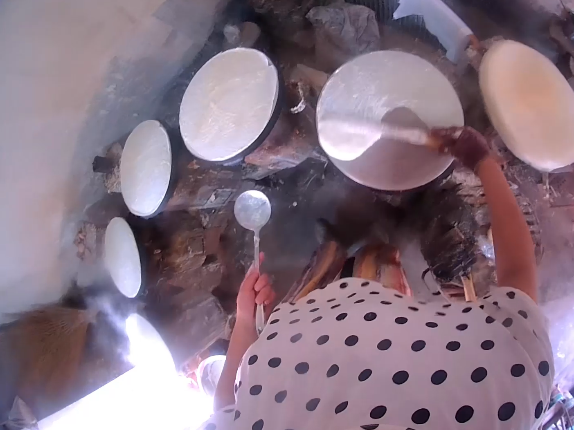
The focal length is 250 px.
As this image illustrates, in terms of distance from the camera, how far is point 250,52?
650 mm

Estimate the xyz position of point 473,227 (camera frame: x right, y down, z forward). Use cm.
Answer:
(49.4, 3.0, 53.0)

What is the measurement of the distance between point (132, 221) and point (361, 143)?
103.3 centimetres

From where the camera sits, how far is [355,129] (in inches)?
22.22

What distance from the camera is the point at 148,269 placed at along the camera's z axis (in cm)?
100.9

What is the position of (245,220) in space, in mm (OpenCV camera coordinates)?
(-104, 15, 620)

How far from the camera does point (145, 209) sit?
858 mm

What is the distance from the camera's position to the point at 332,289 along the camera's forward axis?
0.436 metres

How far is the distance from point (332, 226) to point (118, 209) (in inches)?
53.18

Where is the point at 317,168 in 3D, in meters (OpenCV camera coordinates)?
(0.173, -0.270, 1.434)

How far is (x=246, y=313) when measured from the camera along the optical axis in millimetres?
459

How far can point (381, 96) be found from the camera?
53.3 centimetres

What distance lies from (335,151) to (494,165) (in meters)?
0.368

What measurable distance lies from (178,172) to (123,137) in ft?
2.442

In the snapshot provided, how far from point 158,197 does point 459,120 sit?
3.157 ft

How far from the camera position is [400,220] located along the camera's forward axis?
121.2 cm

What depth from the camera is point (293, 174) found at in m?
1.513
